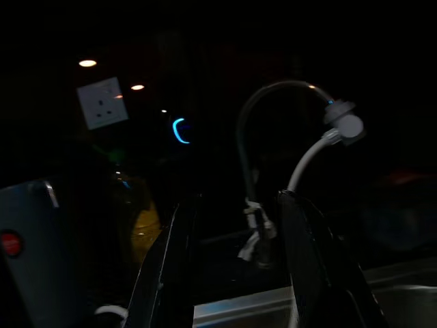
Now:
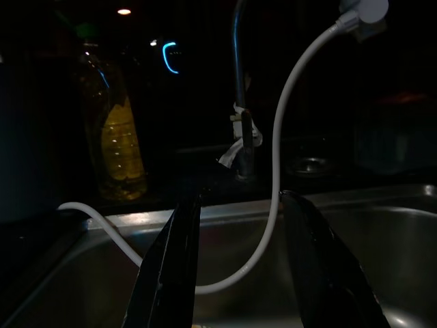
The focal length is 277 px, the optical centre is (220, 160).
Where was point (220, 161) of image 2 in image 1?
[239, 255]
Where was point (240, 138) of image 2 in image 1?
[255, 231]
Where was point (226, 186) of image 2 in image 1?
[248, 274]
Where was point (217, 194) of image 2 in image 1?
[241, 284]
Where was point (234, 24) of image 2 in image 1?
[238, 135]
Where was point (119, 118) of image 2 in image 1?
[147, 221]
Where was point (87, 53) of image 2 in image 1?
[117, 172]
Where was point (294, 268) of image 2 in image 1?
on the gripper
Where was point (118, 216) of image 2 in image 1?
hidden
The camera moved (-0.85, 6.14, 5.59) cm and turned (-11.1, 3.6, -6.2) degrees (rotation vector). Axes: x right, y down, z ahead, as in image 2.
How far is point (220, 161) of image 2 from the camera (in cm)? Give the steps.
In image 1: (239, 255)
Lens distortion: small
Corrected for the turn = (239, 255) rotated by (11.1, -3.6, 6.2) degrees = (214, 199)
Shift in y = 199 − 161 = 38 px
Pixels from centre = 199 − 160 = 39 px
Depth = (focal length × move down − pixels from centre × move ahead) / shift = (277 × 6.14 − 39 × 5.59) / 38 = (1700.78 − 218.01) / 38 = 1482.77 / 38 = 39.0 cm
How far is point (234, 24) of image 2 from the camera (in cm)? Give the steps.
In image 1: (238, 135)
Lens distortion: small
Corrected for the turn = (238, 135) rotated by (11.1, -3.6, 6.2) degrees = (227, 81)
Shift in y = 81 − 24 = 57 px
Pixels from centre = 81 − 160 = -79 px
Depth = (focal length × move down − pixels from centre × move ahead) / shift = (277 × 6.14 − (-79) × 5.59) / 57 = (1700.78 − (-441.61)) / 57 = 2142.39 / 57 = 37.6 cm
